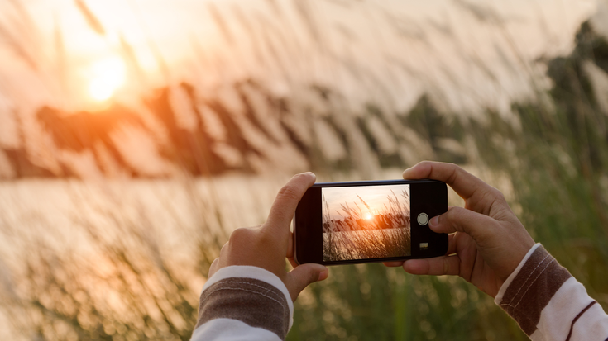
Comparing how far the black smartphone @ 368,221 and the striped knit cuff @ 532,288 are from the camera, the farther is the black smartphone.
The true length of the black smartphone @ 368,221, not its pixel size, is 141 mm.
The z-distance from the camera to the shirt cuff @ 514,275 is 437 mm.
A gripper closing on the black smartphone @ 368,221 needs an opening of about 73 mm.
